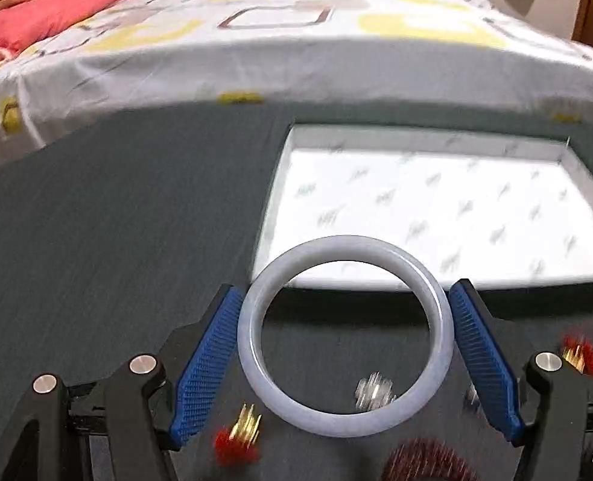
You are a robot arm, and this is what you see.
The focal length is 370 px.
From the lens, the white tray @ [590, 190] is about 29.6 centimetres away.
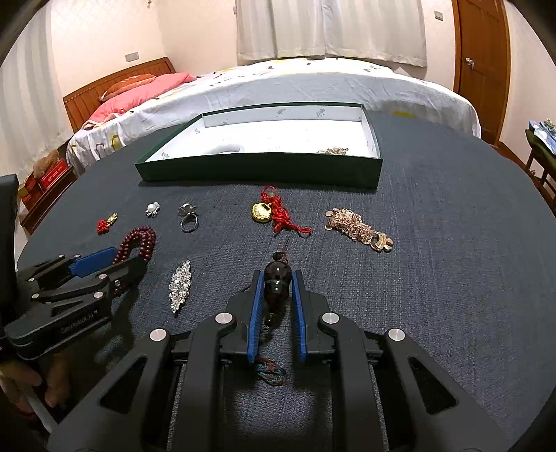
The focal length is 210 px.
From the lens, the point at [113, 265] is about 12.9 centimetres away.
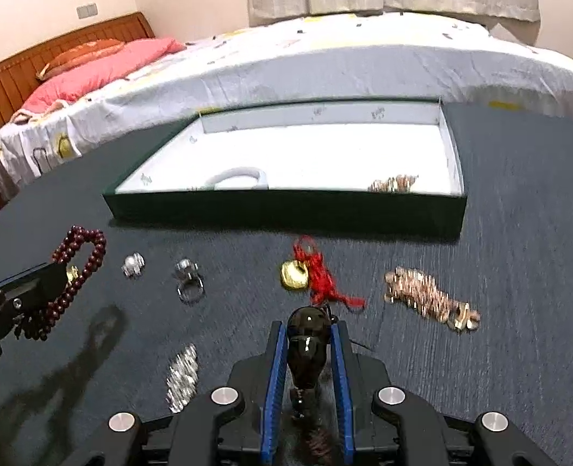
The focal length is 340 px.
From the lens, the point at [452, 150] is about 26.6 centimetres away.
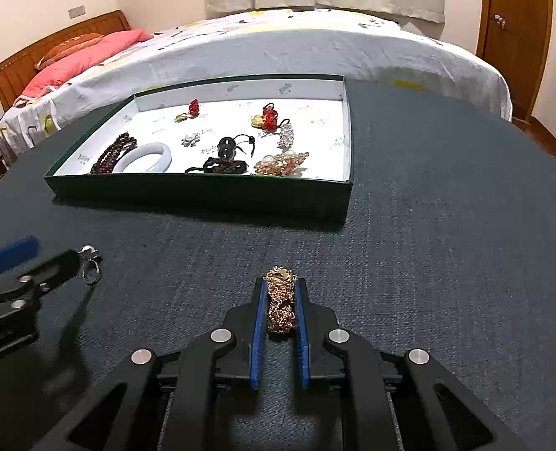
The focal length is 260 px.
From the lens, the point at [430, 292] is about 13.0 centimetres away.
